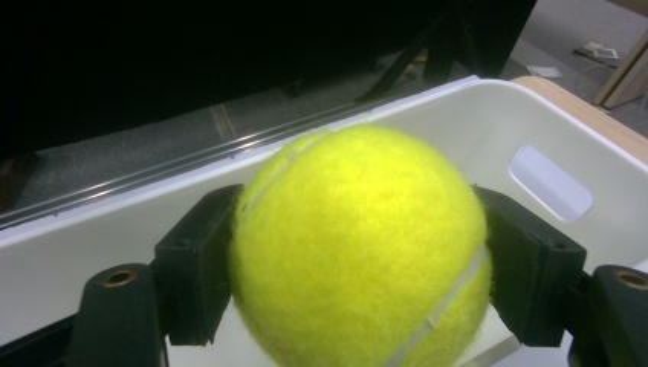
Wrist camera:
**Question:** How far away from the viewer does the spot at pixel (586, 239) sit?
**Answer:** 14 cm.

**Question:** nearer the camera? the spot at pixel (42, 168) or the spot at pixel (414, 181)
**Answer:** The spot at pixel (414, 181).

**Question:** If I'm looking through this camera, how far away is the spot at pixel (309, 159)?
**Answer:** 6 cm.

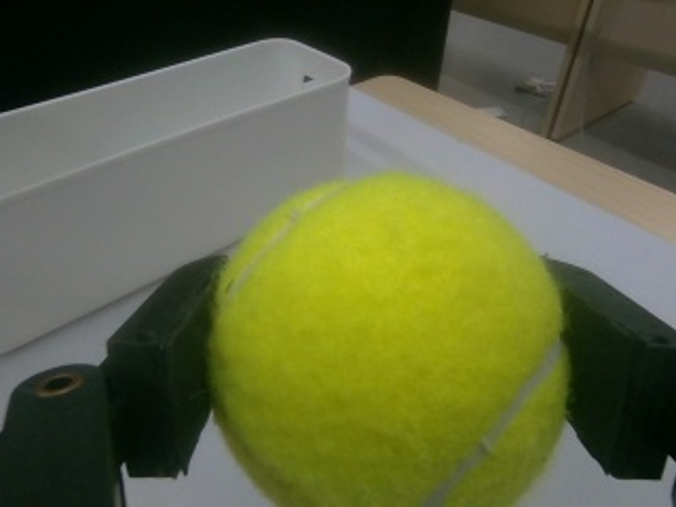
**Question:** How far away from the viewer does the spot at pixel (129, 144) sit?
**Answer:** 32 cm.

**Question:** nearer the camera? the spot at pixel (265, 421) or the spot at pixel (313, 39)
**Answer:** The spot at pixel (265, 421).

**Question:** If I'm looking through this camera, how far away is the spot at pixel (624, 151)?
**Answer:** 163 cm.

